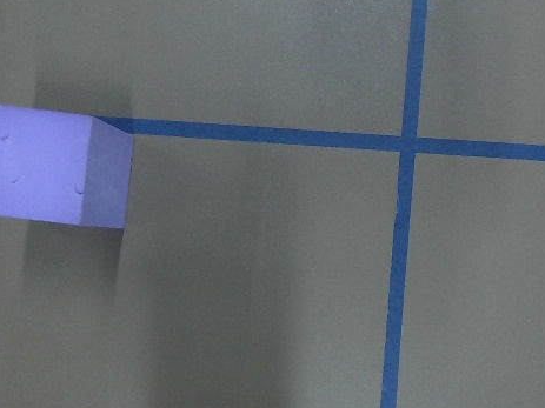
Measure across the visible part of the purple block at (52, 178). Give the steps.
Physical size: about 6.0 cm
Edge pixels: (47, 222), (60, 112)
Size in the image = sqrt((60 - 47)^2 + (222 - 112)^2) = 111 px
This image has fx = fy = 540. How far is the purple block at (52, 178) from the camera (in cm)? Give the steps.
Distance = focal length * physical size / size in the image = 540 * 6.0 / 111 = 29.2 cm
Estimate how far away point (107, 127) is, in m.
0.316
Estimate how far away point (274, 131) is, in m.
0.357
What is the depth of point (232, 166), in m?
0.357
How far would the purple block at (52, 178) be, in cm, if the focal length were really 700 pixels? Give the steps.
Distance = focal length * physical size / size in the image = 700 * 6.0 / 111 = 37.8 cm
